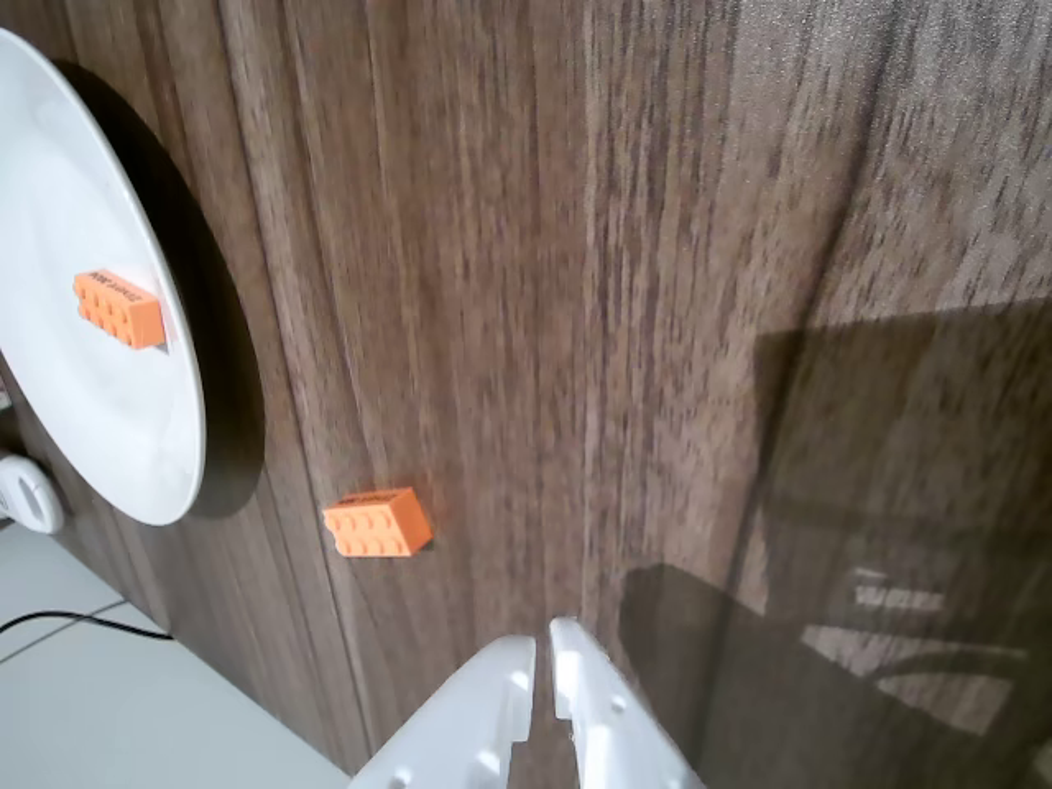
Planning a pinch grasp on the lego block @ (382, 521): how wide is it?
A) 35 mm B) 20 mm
B
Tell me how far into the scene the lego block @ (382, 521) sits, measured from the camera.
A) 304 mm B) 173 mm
B
